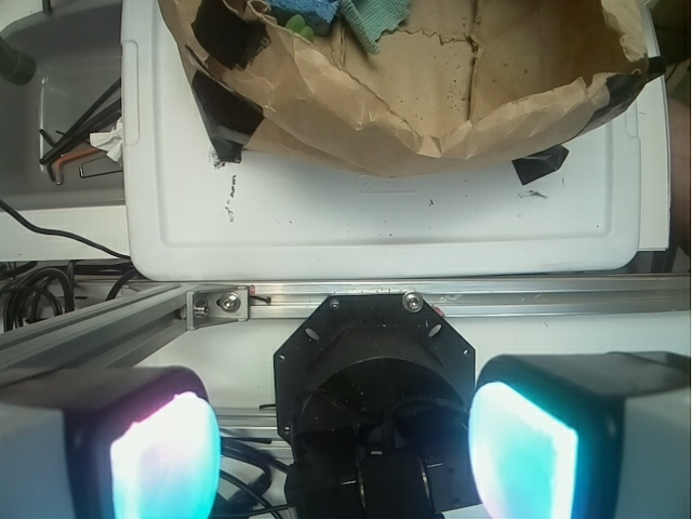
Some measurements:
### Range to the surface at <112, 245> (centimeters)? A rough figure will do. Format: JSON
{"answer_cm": 33}

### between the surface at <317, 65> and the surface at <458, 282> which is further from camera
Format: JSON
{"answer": "surface at <458, 282>"}

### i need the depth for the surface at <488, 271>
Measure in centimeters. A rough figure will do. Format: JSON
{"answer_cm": 30}

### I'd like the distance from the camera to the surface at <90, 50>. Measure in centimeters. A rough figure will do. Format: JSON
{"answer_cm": 32}

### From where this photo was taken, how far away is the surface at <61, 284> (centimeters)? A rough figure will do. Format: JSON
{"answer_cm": 34}

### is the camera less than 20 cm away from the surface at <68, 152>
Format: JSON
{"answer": false}

